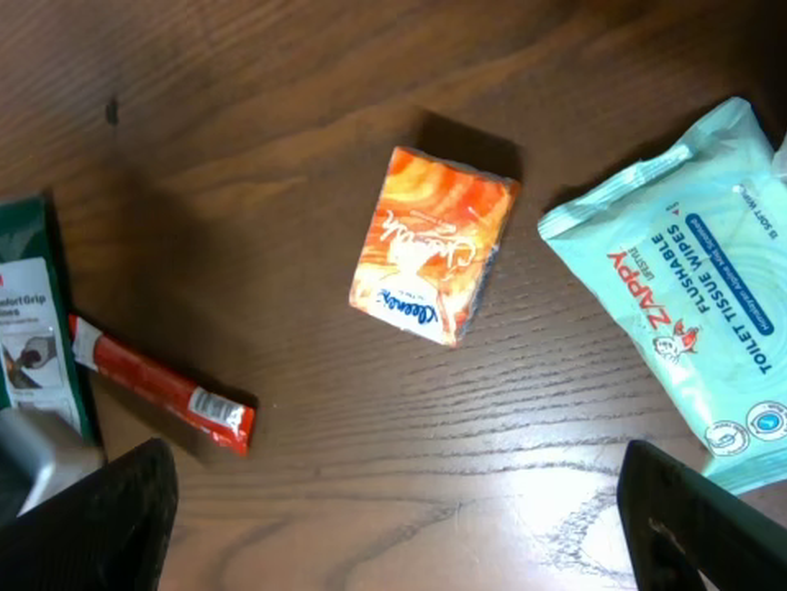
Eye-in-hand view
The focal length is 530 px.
How broad is the orange box located at x=432, y=245? -> 0.051 metres
Tell me how long the orange box located at x=432, y=245 is, end to end. -> 0.073 metres
Find the depth of the orange box located at x=432, y=245. -> 0.218 metres
How far is the red stick packet located at x=209, y=411 from where the picture was taken? -> 0.312 metres
how far away is the red stick packet located at x=209, y=411 from the orange box located at x=432, y=245 -> 0.179 metres
